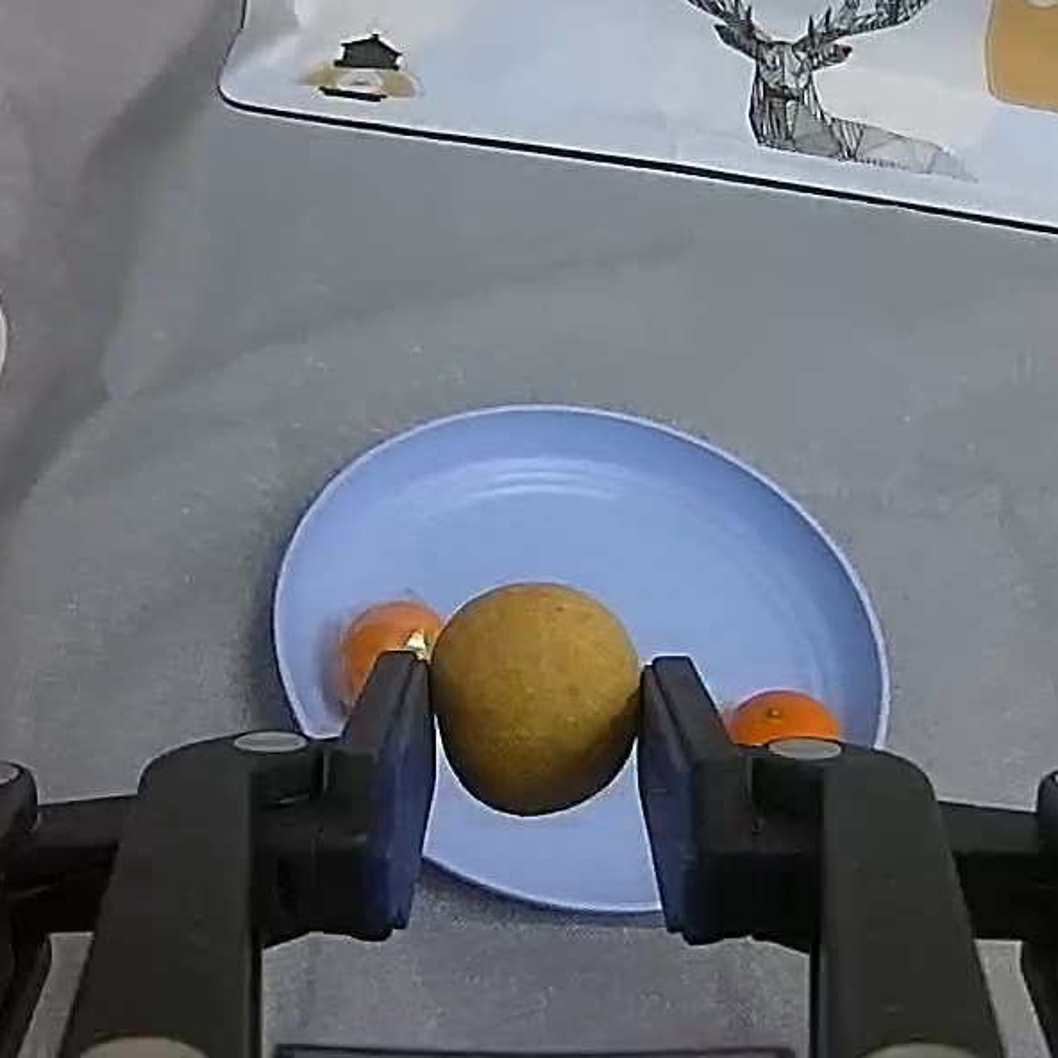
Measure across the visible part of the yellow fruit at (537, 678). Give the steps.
Actual span: about 2.5 cm
Opposite edges: (537, 583), (537, 814)
Apparent span = 814 - 583 = 231 px
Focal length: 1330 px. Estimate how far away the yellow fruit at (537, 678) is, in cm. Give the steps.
Depth = focal length * actual span / apparent span = 1330 * 2.5 / 231 = 14.4 cm
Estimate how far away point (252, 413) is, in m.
0.49
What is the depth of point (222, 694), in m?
0.39
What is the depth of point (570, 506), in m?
0.47
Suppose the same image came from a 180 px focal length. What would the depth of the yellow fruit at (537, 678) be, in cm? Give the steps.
Depth = focal length * actual span / apparent span = 180 * 2.5 / 231 = 1.9 cm
